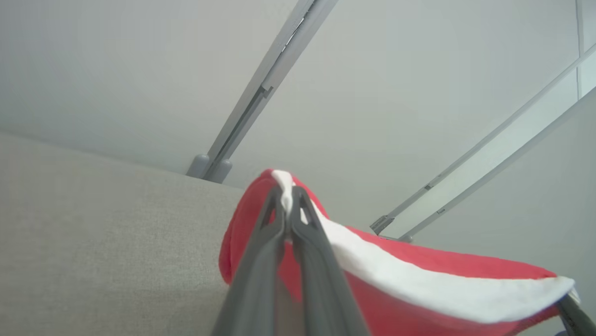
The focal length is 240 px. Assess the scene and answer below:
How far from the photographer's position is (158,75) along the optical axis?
1.399ft

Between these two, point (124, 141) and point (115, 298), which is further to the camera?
point (124, 141)

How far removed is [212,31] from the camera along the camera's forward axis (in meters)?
0.408

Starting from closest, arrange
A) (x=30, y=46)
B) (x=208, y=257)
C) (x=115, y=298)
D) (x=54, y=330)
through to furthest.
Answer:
(x=54, y=330) < (x=115, y=298) < (x=208, y=257) < (x=30, y=46)

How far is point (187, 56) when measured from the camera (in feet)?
1.385

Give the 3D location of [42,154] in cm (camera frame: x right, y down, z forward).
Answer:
(-29.6, -1.7, 26.0)

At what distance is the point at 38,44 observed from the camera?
370 mm

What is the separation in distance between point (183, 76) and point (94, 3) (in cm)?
15.9

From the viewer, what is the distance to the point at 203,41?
16.32 inches

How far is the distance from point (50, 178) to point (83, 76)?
0.838ft

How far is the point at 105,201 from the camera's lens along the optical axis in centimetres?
26.5

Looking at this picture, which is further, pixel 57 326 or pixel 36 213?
pixel 36 213

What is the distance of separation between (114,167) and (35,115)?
311mm

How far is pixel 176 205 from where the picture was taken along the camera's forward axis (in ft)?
1.072

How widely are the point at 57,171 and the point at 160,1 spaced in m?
0.290

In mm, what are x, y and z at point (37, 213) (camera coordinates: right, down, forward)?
(-248, 42, 210)

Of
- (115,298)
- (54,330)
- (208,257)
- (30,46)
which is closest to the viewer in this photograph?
(54,330)

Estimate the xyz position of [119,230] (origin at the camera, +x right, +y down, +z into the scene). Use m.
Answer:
(-0.193, 0.068, 0.249)

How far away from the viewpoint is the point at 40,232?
0.657 feet

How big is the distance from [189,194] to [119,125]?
0.796ft

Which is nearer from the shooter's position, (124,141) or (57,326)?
(57,326)

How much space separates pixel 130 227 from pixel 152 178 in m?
0.097

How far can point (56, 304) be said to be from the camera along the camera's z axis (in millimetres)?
172
